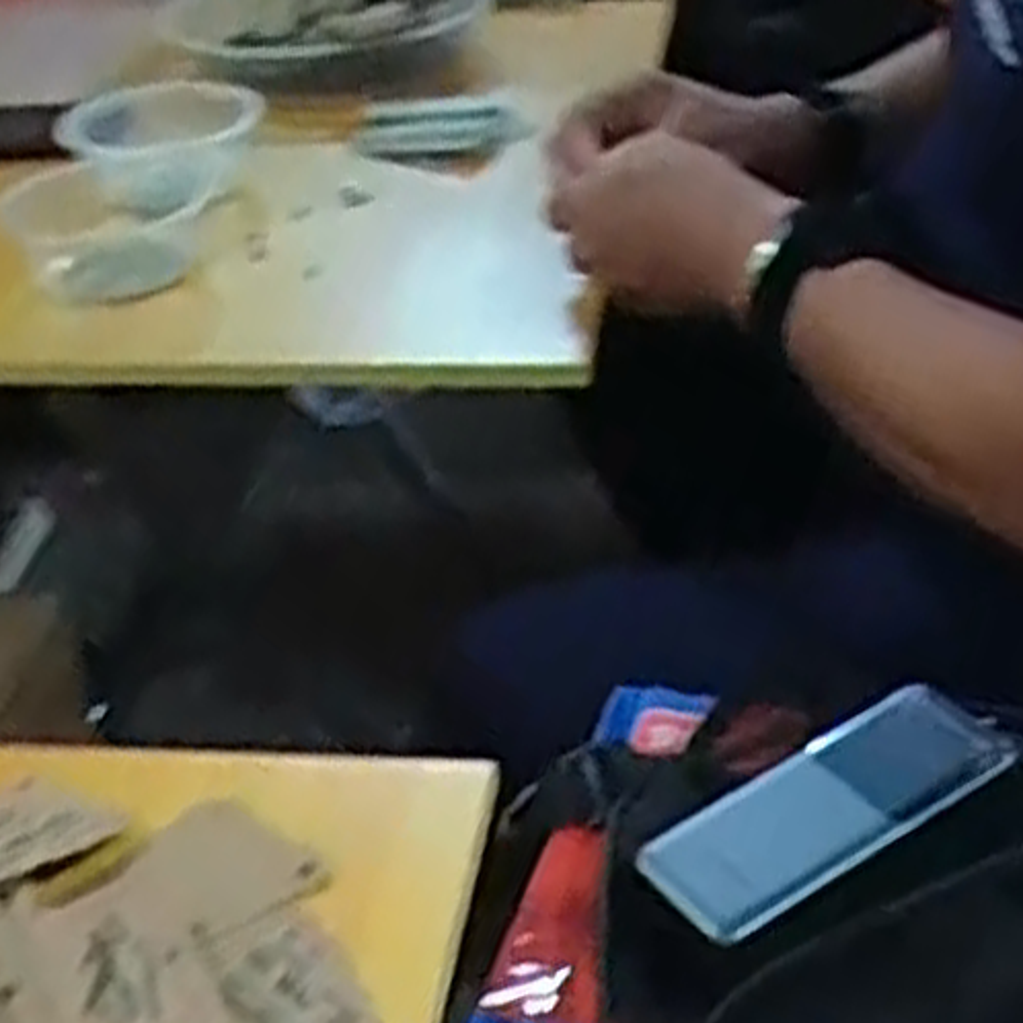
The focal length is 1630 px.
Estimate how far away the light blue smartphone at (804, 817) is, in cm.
54.1
